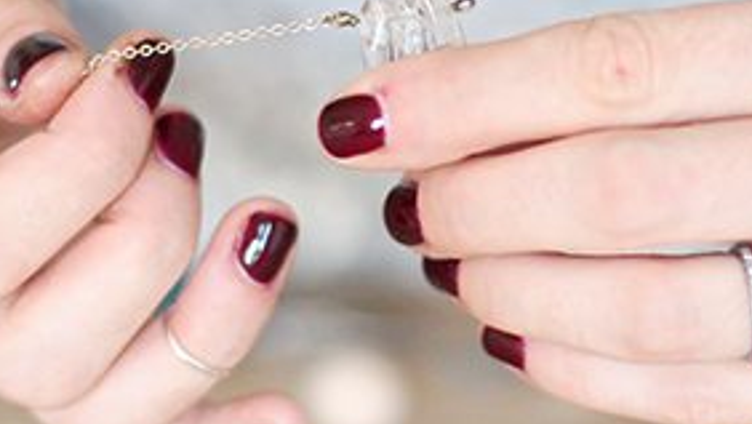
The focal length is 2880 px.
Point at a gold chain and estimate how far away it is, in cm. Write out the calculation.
Location: (220, 38)
Edges: (84, 68), (358, 17)
Size in the image = sqrt((358 - 84)**2 + (68 - 17)**2) = 279 px
Physical size ~ 4.7 cm
Depth = focal length * physical size / size in the image = 2880 * 4.7 / 279 = 48.5 cm
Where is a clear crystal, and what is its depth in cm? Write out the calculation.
Location: (409, 22)
Edges: (361, 38), (454, 9)
Size in the image = sqrt((454 - 361)**2 + (38 - 9)**2) = 97 px
Physical size ~ 1.6 cm
Depth = focal length * physical size / size in the image = 2880 * 1.6 / 97 = 47.5 cm
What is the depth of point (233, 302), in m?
0.46
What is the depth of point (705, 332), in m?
0.44
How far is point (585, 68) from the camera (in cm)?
43.7
